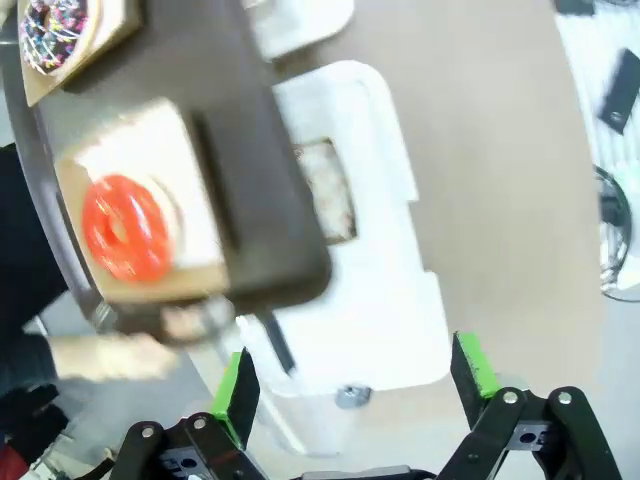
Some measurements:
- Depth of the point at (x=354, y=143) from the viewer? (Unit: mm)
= 422
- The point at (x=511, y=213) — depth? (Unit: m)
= 0.417
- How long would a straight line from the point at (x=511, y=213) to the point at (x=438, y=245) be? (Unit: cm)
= 10.6
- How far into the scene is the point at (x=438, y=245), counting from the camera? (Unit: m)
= 0.455
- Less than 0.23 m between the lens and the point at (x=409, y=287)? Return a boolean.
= false
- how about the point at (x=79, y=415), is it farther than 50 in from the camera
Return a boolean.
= true
